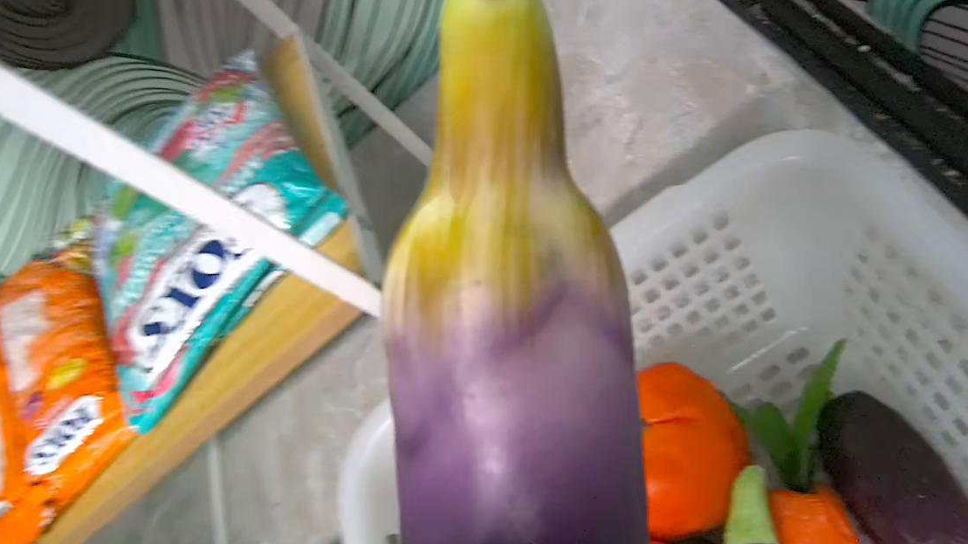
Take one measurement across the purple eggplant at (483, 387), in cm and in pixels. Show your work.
Actual span ≈ 3.4 cm
Endpoints: (390, 392), (636, 380)
Span in the image = √((636 - 390)² + (392 - 380)²) = 246 px
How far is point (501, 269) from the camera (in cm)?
7.6
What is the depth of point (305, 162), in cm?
26.5
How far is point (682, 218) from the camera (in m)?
0.246
